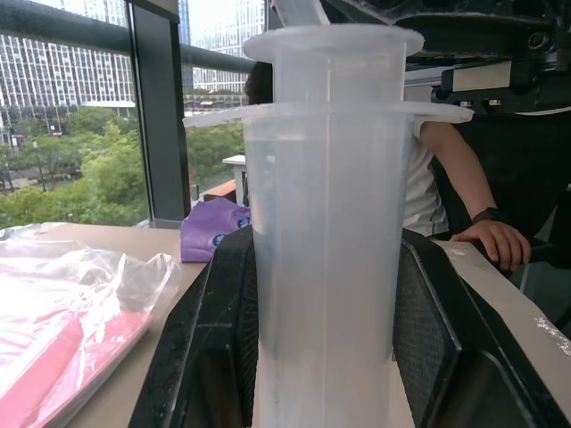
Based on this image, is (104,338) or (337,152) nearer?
(337,152)

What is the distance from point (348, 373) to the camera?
0.083 m

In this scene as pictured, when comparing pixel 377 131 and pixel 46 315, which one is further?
pixel 46 315

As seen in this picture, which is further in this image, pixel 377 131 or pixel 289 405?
pixel 289 405

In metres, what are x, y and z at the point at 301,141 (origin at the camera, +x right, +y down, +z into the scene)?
(0.003, -0.014, 0.068)

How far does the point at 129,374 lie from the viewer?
0.292 m

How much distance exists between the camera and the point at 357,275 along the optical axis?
74 millimetres

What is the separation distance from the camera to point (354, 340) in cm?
8.0

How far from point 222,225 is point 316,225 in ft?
1.374

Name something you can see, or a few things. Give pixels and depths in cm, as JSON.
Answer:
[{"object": "person", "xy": [466, 176], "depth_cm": 80.9}]

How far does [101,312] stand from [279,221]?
321 mm

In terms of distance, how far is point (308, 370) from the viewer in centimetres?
8.4

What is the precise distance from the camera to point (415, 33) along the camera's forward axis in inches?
2.77

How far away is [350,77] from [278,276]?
0.044m

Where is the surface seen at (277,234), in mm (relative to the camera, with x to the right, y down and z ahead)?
(-2, 4, 75)

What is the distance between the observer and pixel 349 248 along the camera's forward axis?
0.237 feet

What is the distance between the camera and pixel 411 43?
0.071 meters

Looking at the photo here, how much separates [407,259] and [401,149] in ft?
0.079
